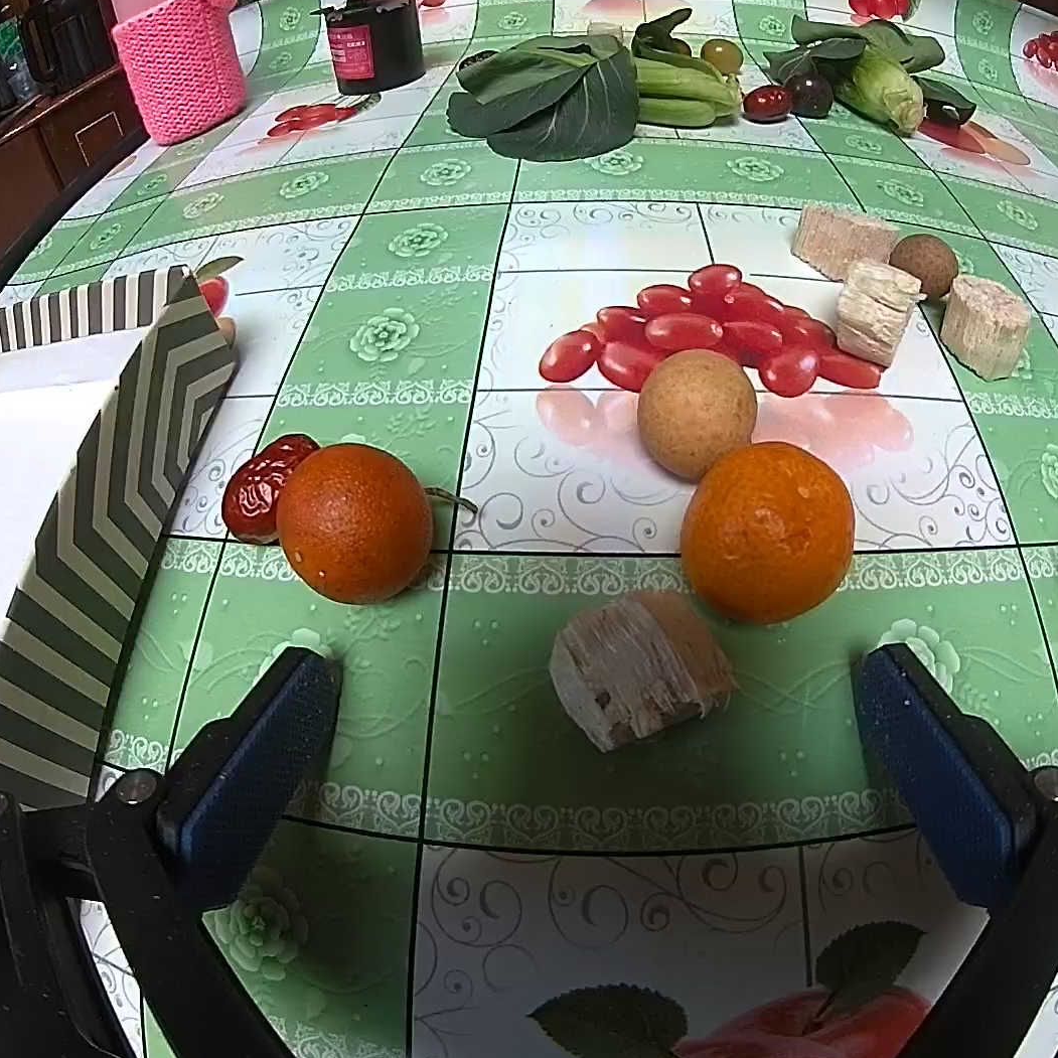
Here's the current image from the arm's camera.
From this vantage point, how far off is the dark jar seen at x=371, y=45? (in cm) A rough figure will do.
28 cm
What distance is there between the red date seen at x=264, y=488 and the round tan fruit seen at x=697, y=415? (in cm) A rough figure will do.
9 cm
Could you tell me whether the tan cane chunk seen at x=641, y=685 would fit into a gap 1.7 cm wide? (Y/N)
N
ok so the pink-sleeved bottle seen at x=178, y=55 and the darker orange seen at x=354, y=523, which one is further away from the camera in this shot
The pink-sleeved bottle
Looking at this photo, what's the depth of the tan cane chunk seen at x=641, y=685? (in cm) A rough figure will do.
9 cm
